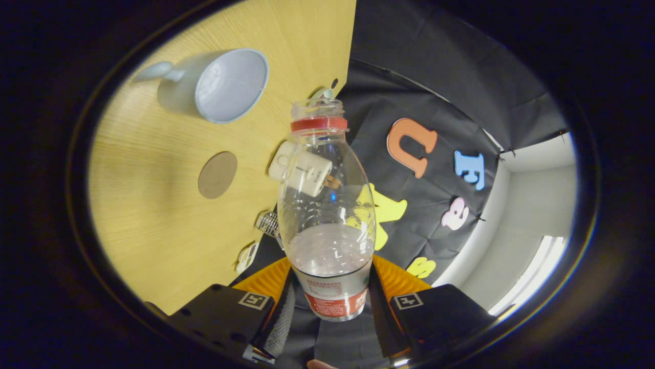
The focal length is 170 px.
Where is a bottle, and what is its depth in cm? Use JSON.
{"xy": [326, 208], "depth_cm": 8.7}
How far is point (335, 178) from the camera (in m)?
0.09
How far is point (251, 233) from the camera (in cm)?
65.1
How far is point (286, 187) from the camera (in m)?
0.09
